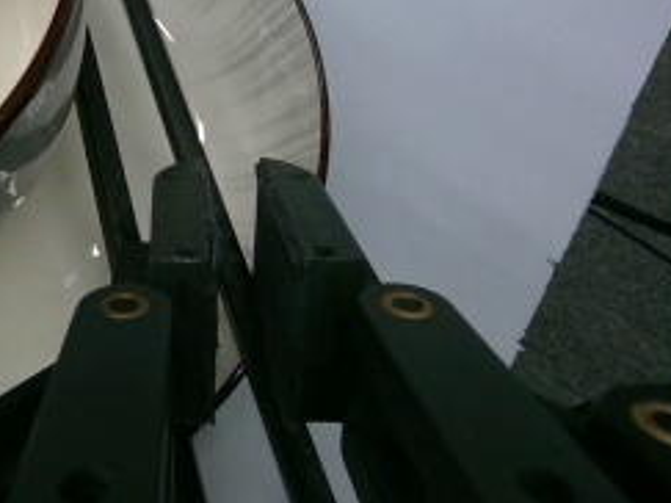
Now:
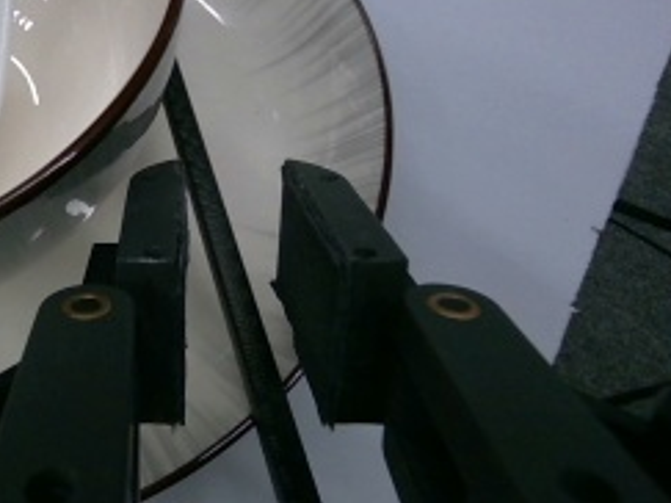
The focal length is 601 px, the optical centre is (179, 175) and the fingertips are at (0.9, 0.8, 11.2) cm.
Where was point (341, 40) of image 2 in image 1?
[289, 51]
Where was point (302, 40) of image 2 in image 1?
[251, 48]
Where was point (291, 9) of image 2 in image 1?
[238, 17]
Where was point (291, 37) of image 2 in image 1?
[239, 45]
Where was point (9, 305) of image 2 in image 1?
out of view
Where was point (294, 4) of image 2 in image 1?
[241, 11]
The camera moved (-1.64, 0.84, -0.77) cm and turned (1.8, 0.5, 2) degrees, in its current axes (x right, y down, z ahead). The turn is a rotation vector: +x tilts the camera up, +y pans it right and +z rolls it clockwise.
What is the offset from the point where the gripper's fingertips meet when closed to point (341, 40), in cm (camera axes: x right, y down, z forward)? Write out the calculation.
Match in image 1: (289, 51)
Lens distortion: small
Without the rotation = (289, 51) rotated by (-1.8, -0.5, -2) degrees = (279, 67)
Disparity in x = 279 - 341 = -62 px
Pixels from centre = 279 - 179 = 100 px
Depth = (focal length * move right - pixels from centre * move ahead) / disparity = (601 * (-1.64) - 100 * (-0.77)) / (-62) = (-985.64 - (-77)) / (-62) = -908.64 / (-62) = 14.7 cm
Right of the camera = (x - centre x) * depth / focal length = (341 - 179) * 14.7 / 601 = 4.0 cm
Down from the camera = (y - centre y) * depth / focal length = (40 - 175) * 14.7 / 601 = -3.3 cm
Offset = (right, down, depth) - fingertips = (4.0, -3.3, 14.7) - (0.9, 0.8, 11.2) = (3.1, -4.1, 3.5) cm
Would the fingertips close on that exact spot? no
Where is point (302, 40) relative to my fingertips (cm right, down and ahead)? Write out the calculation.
Match in image 1: (251, 48)
Lens distortion: small
Without the rotation = (251, 48) rotated by (-1.8, -0.5, -2) degrees = (241, 65)
Disparity in x = 241 - 302 = -61 px
Pixels from centre = 241 - 179 = 62 px
Depth = (focal length * move right - pixels from centre * move ahead) / disparity = (601 * (-1.64) - 62 * (-0.77)) / (-61) = (-985.64 - (-47.74)) / (-61) = -937.9 / (-61) = 15.4 cm
Right of the camera = (x - centre x) * depth / focal length = (302 - 179) * 15.4 / 601 = 3.2 cm
Down from the camera = (y - centre y) * depth / focal length = (40 - 175) * 15.4 / 601 = -3.5 cm
Offset = (right, down, depth) - fingertips = (3.2, -3.5, 15.4) - (0.9, 0.8, 11.2) = (2.3, -4.3, 4.2) cm
Would the fingertips close on that exact spot? no
